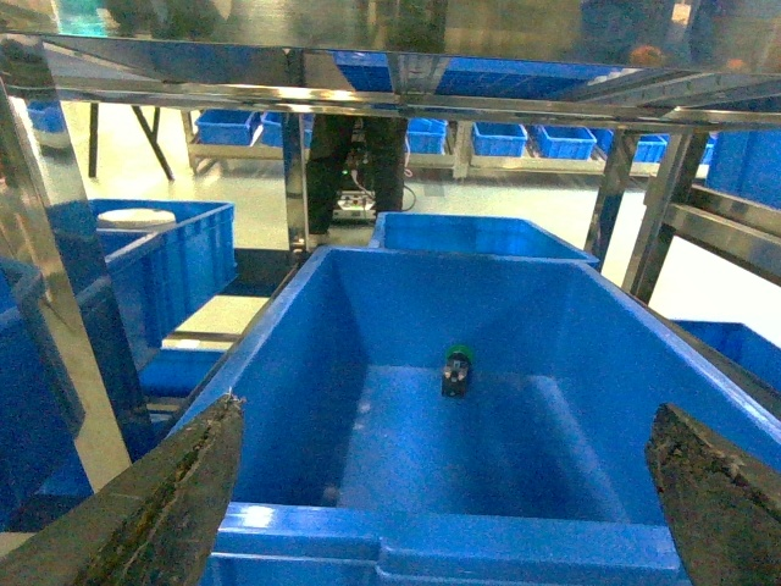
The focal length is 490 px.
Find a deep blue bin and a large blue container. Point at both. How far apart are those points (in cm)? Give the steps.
Deep blue bin: pixel (481, 235), depth ≈ 107.5 cm
Large blue container: pixel (375, 481), depth ≈ 48.5 cm
Gap in the image plane ≈ 38.6 cm
Depth gap = 107.5 - 48.5 = 59.0 cm
Distance = √(gap in the image plane² + depth gap²) = √(38.6² + 59.0²) = 70.5 cm
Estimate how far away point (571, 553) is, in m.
0.196
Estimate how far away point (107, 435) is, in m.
0.350
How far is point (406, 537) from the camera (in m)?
0.200
